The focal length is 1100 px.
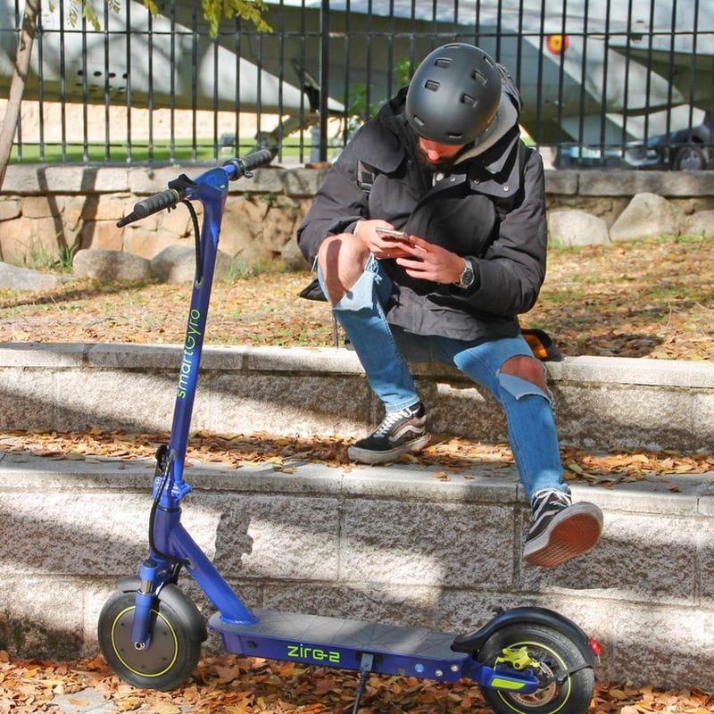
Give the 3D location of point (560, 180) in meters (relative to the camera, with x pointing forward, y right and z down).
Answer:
(8.58, 1.58, -1.37)

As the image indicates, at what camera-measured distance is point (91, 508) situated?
148 inches

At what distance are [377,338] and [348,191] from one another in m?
0.55

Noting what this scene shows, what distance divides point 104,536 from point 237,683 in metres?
0.67

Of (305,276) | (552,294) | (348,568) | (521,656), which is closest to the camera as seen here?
(521,656)

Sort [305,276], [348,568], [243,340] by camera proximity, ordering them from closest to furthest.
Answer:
1. [348,568]
2. [243,340]
3. [305,276]

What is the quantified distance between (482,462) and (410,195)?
1.01 meters

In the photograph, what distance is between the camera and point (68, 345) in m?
4.50

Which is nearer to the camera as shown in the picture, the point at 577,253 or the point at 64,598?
the point at 64,598

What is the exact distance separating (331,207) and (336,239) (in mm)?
216

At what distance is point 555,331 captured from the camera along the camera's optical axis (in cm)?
555

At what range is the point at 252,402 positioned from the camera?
438 centimetres

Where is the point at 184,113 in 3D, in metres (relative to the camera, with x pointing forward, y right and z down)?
(38.19, -5.98, -8.42)

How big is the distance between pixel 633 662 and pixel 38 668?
1999 millimetres

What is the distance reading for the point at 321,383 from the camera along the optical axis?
170 inches

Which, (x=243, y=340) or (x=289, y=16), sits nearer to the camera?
(x=243, y=340)

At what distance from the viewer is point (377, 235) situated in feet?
12.0

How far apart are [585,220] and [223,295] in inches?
122

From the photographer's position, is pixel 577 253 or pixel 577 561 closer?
pixel 577 561

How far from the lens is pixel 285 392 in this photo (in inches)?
171

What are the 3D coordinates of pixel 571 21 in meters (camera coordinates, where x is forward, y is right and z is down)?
(14.65, 2.85, -4.45)

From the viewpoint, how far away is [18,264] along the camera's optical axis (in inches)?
324

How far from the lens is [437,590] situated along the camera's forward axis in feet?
12.2
